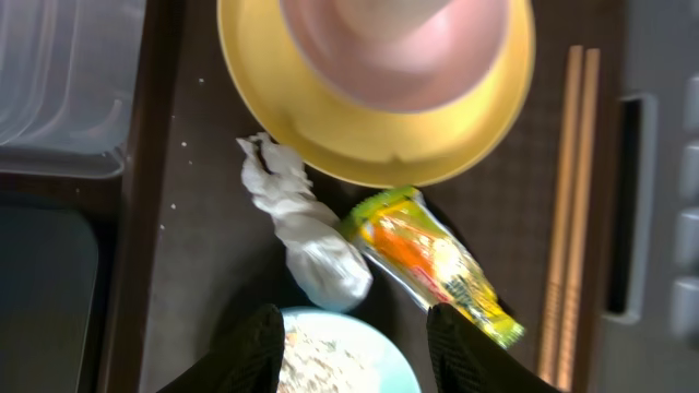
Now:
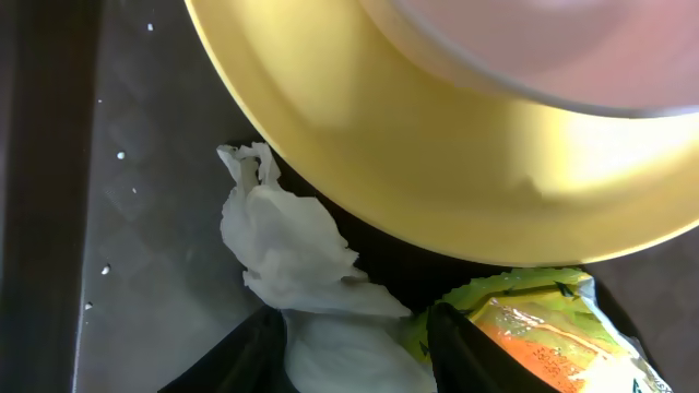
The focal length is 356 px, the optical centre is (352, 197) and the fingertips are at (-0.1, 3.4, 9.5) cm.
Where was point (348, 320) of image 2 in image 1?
[308, 215]
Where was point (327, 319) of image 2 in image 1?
[296, 211]
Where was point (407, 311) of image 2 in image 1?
[337, 217]
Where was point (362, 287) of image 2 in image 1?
[313, 201]
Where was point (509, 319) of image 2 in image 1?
[390, 223]
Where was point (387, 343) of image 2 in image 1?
[329, 228]
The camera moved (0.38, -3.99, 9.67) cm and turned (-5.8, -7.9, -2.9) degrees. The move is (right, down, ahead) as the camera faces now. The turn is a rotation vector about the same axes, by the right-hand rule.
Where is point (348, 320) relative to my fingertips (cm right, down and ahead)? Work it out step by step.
Same point in image 1: (308, 215)
Lens distortion: small
Without the rotation = (308, 215) rotated by (5.8, 7.9, 2.9) degrees = (357, 178)
Disparity in y = 178 - 320 = -142 px
Pixels from centre = 178 - 197 = -19 px
Depth = (focal length · move down - pixels from centre · move ahead) / disparity = (356 · (-3.99) - (-19) · 9.67) / (-142) = (-1420.44 - (-183.73)) / (-142) = -1236.71 / (-142) = 8.7 cm
Right of the camera = (x - centre x) · depth / focal length = (348 - 352) · 8.7 / 356 = -0.1 cm
Down from the camera = (y - centre y) · depth / focal length = (320 - 197) · 8.7 / 356 = 3.0 cm
From the fingertips = (right, down, depth) - fingertips = (-0.1, 3.0, 8.7) - (-0.1, 3.4, 9.5) = (0.0, -0.4, -0.8) cm
Between the fingers? yes
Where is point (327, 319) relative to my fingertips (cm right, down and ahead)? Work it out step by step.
Same point in image 1: (296, 211)
Lens distortion: small
Without the rotation = (296, 211) rotated by (5.8, 7.9, 2.9) degrees = (346, 173)
Disparity in y = 173 - 319 = -146 px
Pixels from centre = 173 - 197 = -24 px
Depth = (focal length · move down - pixels from centre · move ahead) / disparity = (356 · (-3.99) - (-24) · 9.67) / (-146) = (-1420.44 - (-232.08)) / (-146) = -1188.36 / (-146) = 8.1 cm
Right of the camera = (x - centre x) · depth / focal length = (327 - 352) · 8.1 / 356 = -0.6 cm
Down from the camera = (y - centre y) · depth / focal length = (319 - 197) · 8.1 / 356 = 2.8 cm
From the fingertips = (right, down, depth) - fingertips = (-0.6, 2.8, 8.1) - (-0.1, 3.4, 9.5) = (-0.5, -0.6, -1.4) cm
Between the fingers? maybe
